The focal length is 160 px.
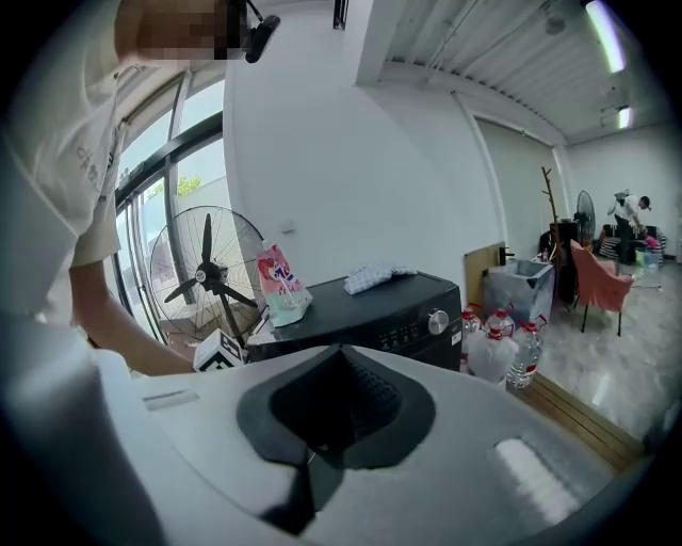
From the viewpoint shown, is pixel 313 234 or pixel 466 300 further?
pixel 466 300

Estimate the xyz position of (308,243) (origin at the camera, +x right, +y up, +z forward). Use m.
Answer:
(-0.220, 0.165, 1.065)

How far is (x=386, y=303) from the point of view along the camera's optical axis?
0.404 meters

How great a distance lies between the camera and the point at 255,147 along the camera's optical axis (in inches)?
36.72

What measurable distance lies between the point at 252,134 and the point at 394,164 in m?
1.096

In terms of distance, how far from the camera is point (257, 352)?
346 mm

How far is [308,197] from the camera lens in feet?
3.357

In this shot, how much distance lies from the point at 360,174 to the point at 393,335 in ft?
3.460

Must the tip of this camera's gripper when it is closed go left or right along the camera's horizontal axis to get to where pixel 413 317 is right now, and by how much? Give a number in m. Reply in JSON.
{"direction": "right", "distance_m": 0.180}

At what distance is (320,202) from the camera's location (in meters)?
1.034

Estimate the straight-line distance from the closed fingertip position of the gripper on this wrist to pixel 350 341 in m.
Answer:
0.266

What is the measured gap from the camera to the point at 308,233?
1.056m

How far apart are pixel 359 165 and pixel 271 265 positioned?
963mm

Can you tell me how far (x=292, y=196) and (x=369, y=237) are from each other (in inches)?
23.30

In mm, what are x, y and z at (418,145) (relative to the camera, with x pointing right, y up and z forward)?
(611, 973, 1026)

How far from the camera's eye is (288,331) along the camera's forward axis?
39.2 cm

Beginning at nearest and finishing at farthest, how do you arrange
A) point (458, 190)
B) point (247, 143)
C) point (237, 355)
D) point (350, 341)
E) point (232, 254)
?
point (237, 355), point (350, 341), point (232, 254), point (247, 143), point (458, 190)

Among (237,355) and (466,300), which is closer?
(237,355)

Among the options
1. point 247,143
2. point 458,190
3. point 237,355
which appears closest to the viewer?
point 237,355

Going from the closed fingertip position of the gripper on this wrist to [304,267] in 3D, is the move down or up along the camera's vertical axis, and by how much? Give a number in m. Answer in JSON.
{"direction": "up", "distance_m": 0.060}

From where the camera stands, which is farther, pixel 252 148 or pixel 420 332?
pixel 252 148

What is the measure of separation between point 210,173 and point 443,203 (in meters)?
2.145

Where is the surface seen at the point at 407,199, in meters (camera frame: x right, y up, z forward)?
(0.484, 0.497, 1.077)

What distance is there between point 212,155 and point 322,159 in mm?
1241

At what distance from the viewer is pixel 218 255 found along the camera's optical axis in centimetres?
78.8

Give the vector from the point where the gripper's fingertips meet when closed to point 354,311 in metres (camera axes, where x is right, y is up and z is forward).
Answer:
(0.041, -0.060, 0.302)

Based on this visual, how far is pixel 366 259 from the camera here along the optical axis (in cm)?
110.9
